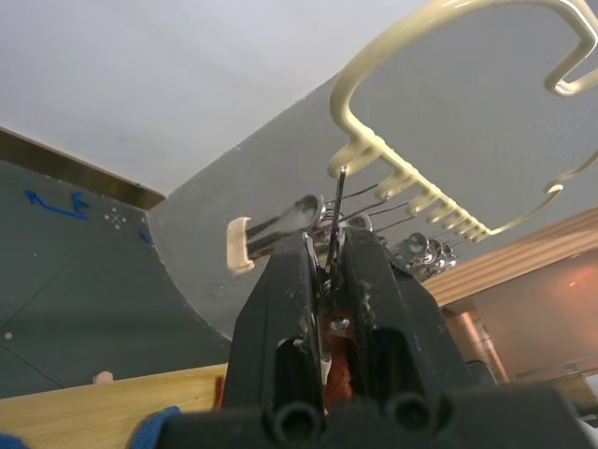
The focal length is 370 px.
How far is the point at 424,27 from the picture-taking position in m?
0.086

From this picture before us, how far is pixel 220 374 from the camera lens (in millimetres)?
380

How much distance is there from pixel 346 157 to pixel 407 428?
0.227 feet

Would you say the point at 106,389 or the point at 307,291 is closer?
the point at 307,291

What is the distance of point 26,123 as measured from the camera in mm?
881

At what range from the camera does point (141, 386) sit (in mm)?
304

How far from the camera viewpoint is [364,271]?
7.4 centimetres

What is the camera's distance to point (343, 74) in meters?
0.103

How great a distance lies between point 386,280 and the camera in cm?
7.1

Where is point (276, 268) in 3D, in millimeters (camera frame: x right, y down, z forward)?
(-5, 9, 81)

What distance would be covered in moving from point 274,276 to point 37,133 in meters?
1.081

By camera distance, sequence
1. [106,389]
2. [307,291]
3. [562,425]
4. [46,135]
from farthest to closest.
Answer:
1. [46,135]
2. [106,389]
3. [307,291]
4. [562,425]

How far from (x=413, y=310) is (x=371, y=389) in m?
0.016

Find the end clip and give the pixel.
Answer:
(281, 227)

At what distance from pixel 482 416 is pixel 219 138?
106.1 cm

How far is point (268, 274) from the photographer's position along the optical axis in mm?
79

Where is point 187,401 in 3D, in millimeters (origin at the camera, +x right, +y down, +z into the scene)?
(-101, 158, 335)

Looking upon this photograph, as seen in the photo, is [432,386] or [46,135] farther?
[46,135]
